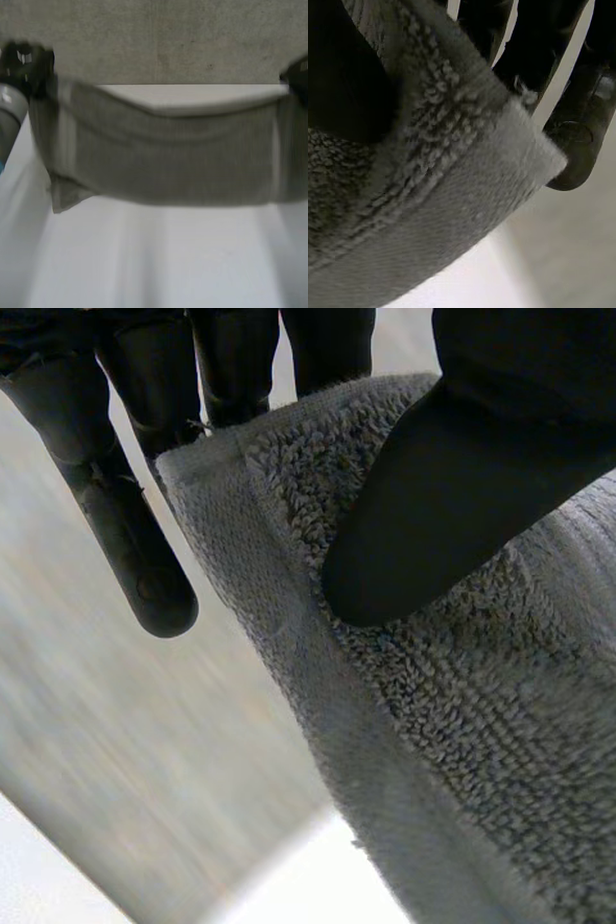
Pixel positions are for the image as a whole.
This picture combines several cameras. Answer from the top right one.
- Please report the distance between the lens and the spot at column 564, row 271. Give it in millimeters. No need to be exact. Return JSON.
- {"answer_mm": 601}
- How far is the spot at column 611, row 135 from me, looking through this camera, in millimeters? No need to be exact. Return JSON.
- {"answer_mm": 541}
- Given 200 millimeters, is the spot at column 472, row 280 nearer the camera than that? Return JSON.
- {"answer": false}
